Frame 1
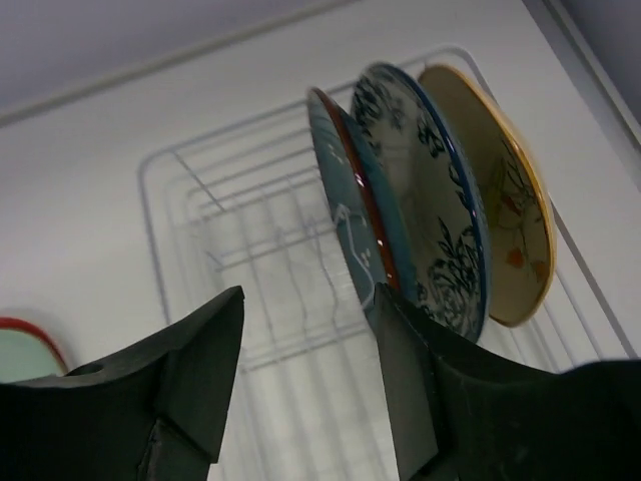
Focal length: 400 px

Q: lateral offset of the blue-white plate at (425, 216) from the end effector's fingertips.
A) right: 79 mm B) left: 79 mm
A) right: 79 mm
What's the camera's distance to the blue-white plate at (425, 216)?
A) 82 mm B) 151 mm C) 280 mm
C) 280 mm
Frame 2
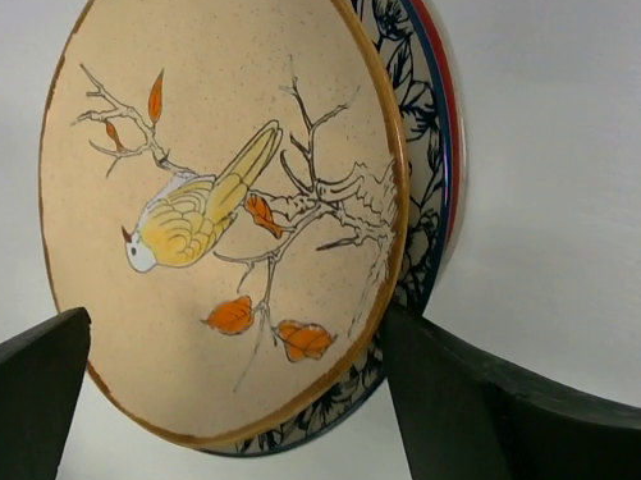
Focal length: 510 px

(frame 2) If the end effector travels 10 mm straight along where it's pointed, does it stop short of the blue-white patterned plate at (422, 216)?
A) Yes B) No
A) Yes
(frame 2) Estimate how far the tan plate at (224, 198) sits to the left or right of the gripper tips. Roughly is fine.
left: 5 mm
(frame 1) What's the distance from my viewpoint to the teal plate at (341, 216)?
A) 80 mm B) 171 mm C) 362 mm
C) 362 mm
